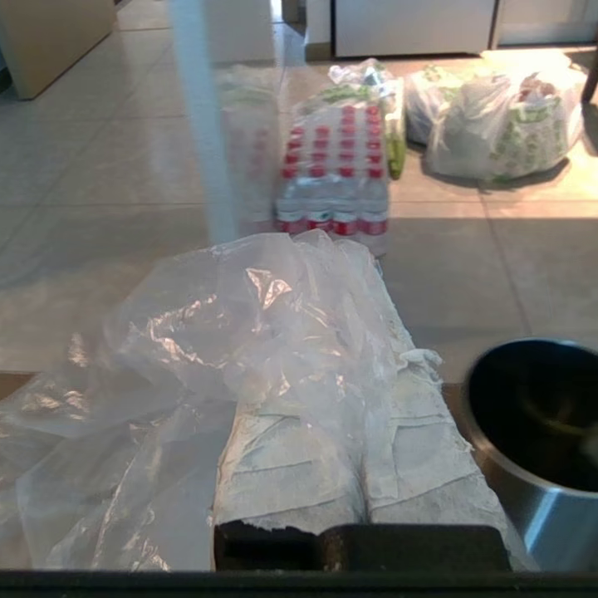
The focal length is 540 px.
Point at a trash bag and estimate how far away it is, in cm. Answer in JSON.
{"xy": [507, 131], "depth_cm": 135.4}
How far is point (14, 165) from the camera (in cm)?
173.5
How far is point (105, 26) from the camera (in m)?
2.825
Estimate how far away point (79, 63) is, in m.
2.527
